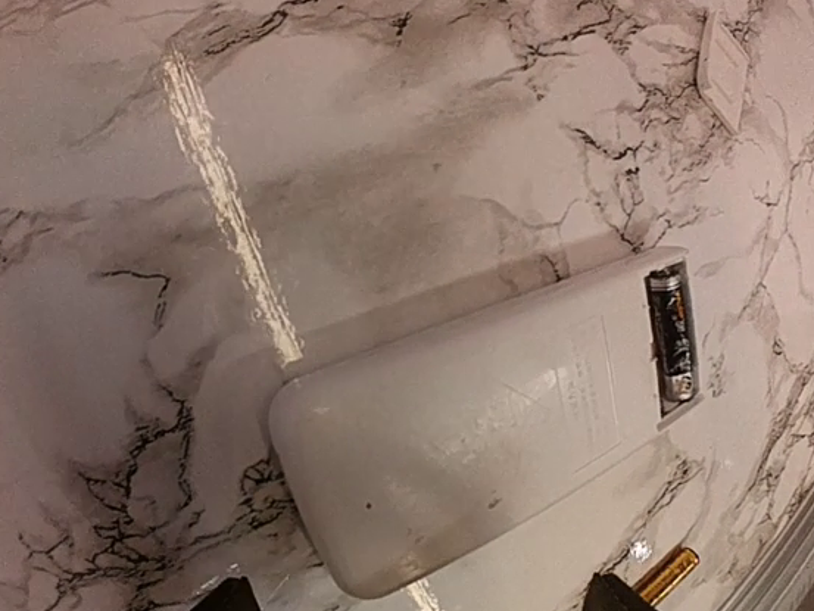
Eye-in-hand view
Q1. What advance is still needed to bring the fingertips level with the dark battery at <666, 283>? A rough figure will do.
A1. 6 centimetres ahead.

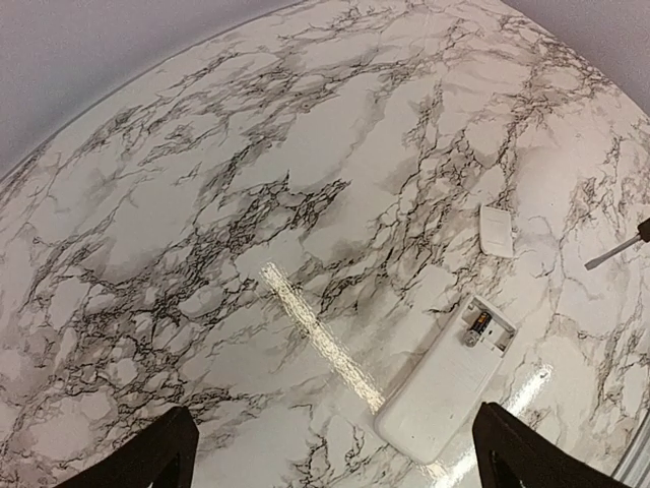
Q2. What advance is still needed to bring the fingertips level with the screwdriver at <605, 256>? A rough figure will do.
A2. 20 centimetres ahead.

